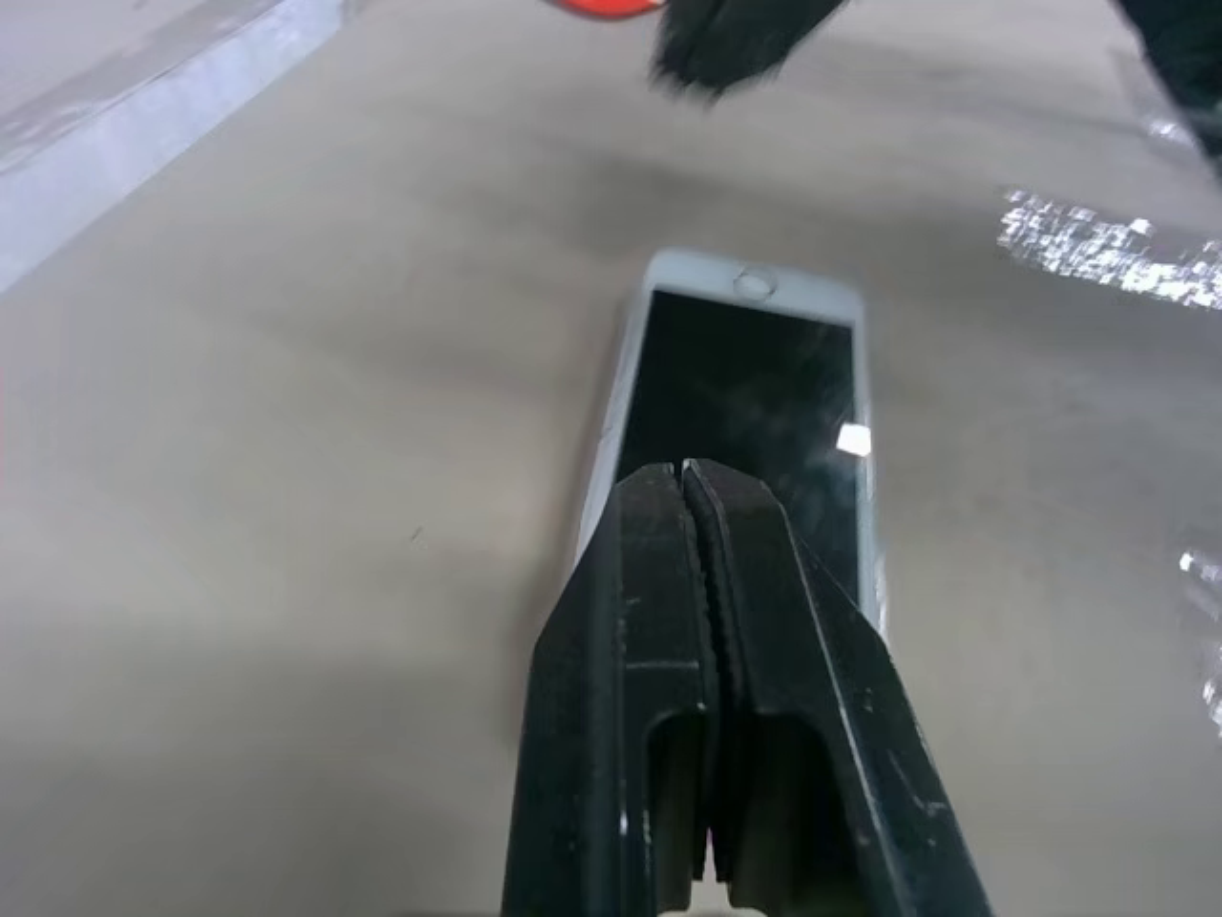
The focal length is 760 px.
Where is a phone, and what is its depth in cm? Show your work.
Pixel: (787, 392)
Opposite edges: (609, 400), (872, 460)
Size in pixels = sqrt((872 - 609)^2 + (460 - 400)^2) = 270 px
Actual size: about 5.8 cm
Depth = focal length * actual size / size in pixels = 760 * 5.8 / 270 = 16.3 cm
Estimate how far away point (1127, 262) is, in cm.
23.7
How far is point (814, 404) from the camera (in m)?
0.169
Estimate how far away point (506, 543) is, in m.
0.143
